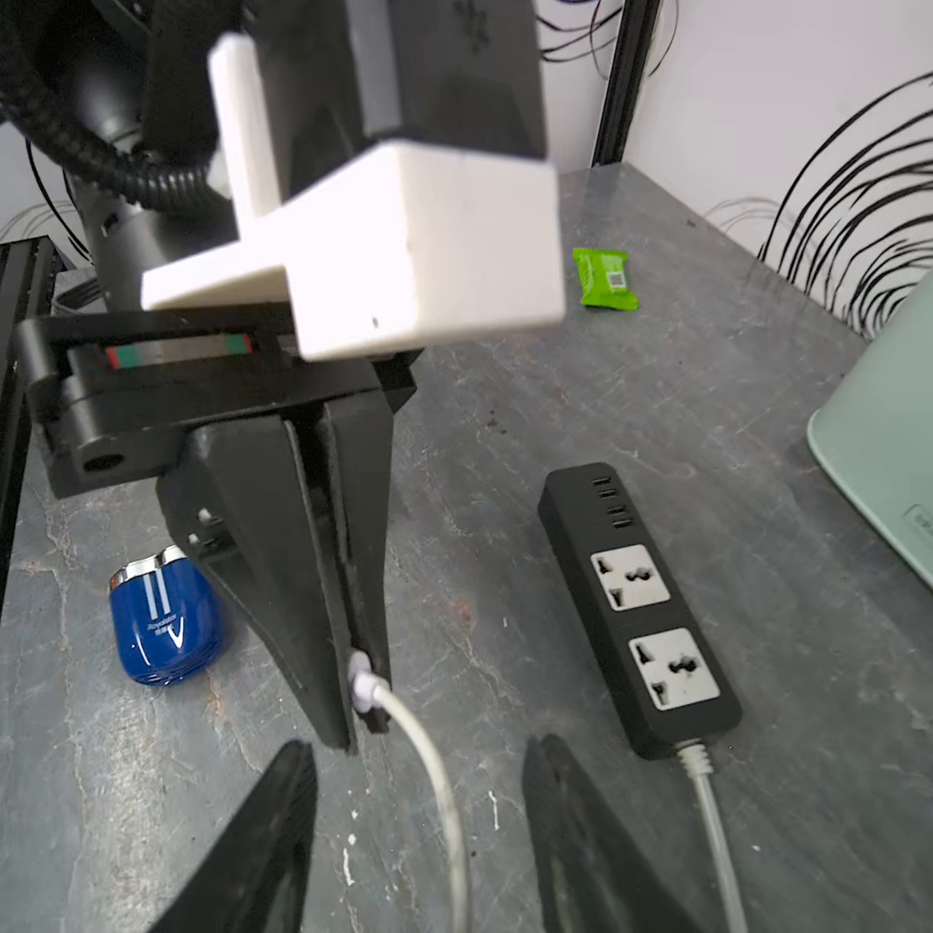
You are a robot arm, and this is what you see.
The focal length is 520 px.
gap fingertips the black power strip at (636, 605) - 226 mm
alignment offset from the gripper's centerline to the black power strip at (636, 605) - right 116 mm, then down 105 mm
